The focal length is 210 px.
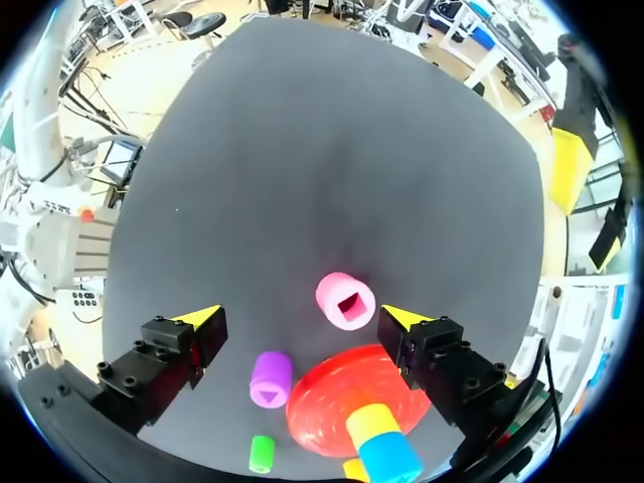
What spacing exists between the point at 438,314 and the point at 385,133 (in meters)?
0.205

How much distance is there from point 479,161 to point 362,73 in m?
0.194

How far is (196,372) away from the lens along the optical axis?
0.064 metres

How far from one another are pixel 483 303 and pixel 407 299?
0.125 m

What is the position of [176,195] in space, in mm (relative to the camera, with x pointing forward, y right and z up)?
(188, -139, 41)

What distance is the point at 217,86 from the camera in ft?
0.659

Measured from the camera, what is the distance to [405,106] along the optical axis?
0.207 metres

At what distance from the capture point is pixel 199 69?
20.3cm

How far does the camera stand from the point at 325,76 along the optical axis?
0.677 ft

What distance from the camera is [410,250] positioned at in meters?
0.193

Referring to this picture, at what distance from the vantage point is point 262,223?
190 mm

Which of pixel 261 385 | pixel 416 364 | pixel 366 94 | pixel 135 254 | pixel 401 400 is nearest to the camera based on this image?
pixel 416 364

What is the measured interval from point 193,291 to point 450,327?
20.6cm

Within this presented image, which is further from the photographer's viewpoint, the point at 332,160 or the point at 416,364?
the point at 332,160

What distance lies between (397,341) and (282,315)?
0.409ft

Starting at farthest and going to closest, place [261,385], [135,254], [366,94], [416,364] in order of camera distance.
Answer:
[366,94] → [135,254] → [261,385] → [416,364]

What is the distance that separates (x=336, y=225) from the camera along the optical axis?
0.192m

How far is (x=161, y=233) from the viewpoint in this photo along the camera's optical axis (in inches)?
7.27

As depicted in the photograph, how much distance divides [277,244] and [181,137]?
169 mm

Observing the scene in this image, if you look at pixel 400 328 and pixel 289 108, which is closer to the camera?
pixel 400 328

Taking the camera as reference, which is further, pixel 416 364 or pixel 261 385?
pixel 261 385

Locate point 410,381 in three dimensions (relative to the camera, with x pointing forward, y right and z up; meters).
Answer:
(0.066, 0.042, -0.061)

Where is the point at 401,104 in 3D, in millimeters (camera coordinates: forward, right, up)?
(207, 113, 161)
